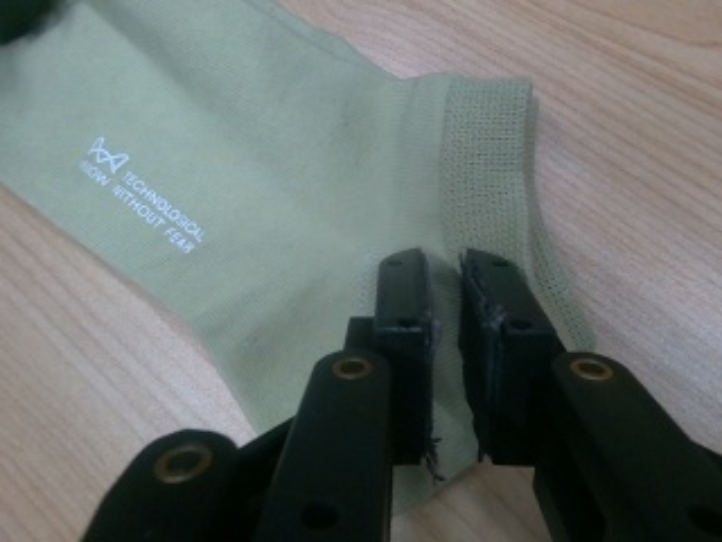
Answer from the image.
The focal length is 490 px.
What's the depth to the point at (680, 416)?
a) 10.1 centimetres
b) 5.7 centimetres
a
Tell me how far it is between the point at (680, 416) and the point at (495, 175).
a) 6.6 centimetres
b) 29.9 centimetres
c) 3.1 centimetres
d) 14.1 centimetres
a
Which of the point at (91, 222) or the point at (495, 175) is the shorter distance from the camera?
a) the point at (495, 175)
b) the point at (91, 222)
a
